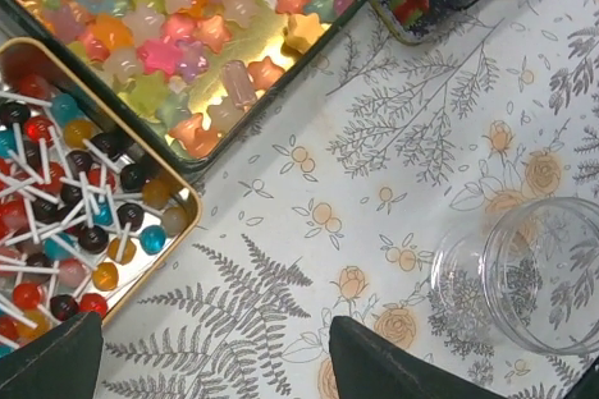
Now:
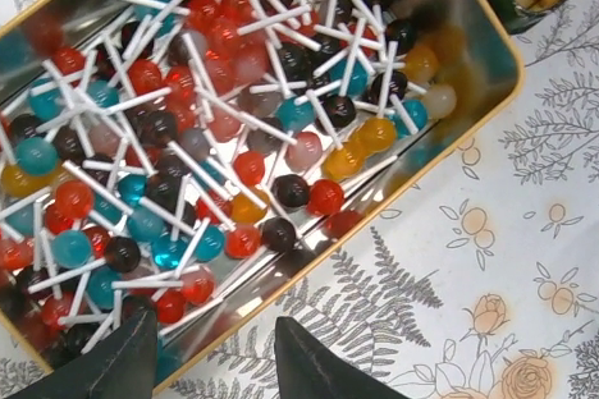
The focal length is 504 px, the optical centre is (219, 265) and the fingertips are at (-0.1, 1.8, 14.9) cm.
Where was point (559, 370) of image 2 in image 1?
[419, 314]
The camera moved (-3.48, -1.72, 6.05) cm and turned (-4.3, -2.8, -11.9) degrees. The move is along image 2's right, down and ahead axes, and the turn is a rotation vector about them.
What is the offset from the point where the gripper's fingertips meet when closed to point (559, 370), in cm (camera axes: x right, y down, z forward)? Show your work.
Same point in image 1: (419, 314)
Lens distortion: small
Corrected for the turn = (419, 314) rotated by (4.3, 2.8, 11.9) degrees = (435, 320)
Parallax in x = 435 - 559 = -124 px
Pixels from centre = 435 - 219 = 216 px
Depth = (focal length · move right - pixels from centre · move ahead) / parallax = (504 · (-3.48) - 216 · 6.05) / (-124) = (-1753.92 - 1306.8) / (-124) = -3060.72 / (-124) = 24.7 cm
Right of the camera ≈ 17.0 cm
Down from the camera ≈ 5.2 cm
Offset = (right, down, depth) - fingertips = (17.0, 5.2, 24.7) - (-0.1, 1.8, 14.9) = (17.1, 3.4, 9.8) cm
Is that point where the fingertips would close? no
